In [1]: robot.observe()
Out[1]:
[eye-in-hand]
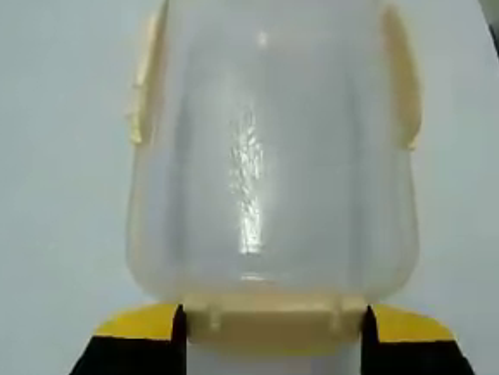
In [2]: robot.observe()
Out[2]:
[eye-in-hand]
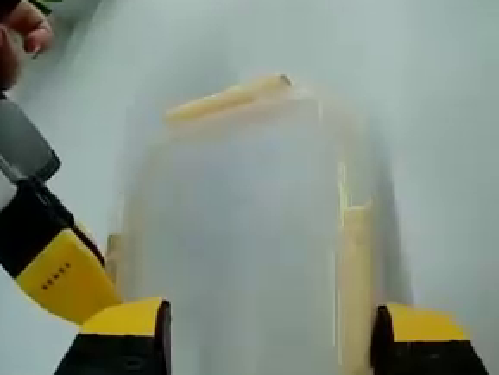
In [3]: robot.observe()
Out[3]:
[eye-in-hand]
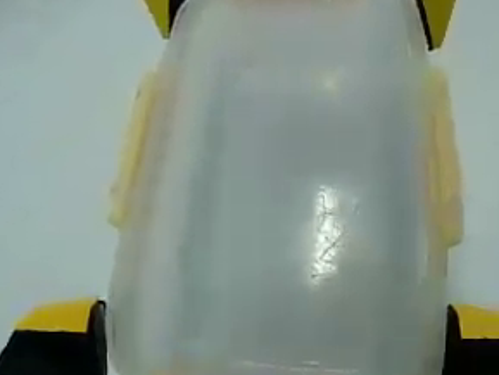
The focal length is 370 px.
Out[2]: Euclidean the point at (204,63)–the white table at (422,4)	7.1 in.
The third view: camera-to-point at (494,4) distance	7.9 in.
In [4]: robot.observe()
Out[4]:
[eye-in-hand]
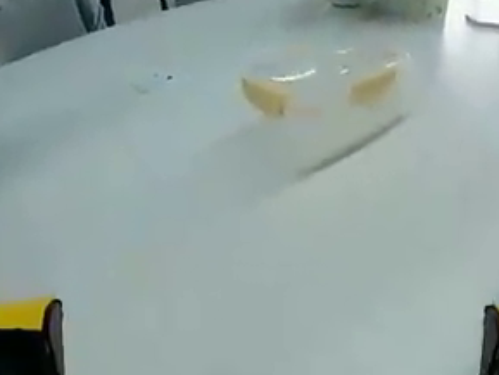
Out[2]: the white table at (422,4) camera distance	8.0 in.
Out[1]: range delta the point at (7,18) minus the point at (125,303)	2.1 in.
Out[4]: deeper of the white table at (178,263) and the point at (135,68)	The point at (135,68).
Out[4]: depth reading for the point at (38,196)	13.8 in.
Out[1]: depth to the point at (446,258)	7.7 in.
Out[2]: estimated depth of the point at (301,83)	9.2 in.
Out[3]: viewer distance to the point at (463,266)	6.2 in.
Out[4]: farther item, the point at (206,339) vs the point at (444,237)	The point at (444,237).
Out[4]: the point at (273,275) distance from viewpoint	9.8 in.
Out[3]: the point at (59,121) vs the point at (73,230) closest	The point at (73,230).
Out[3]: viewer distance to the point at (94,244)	8.1 in.
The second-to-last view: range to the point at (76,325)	3.5 in.
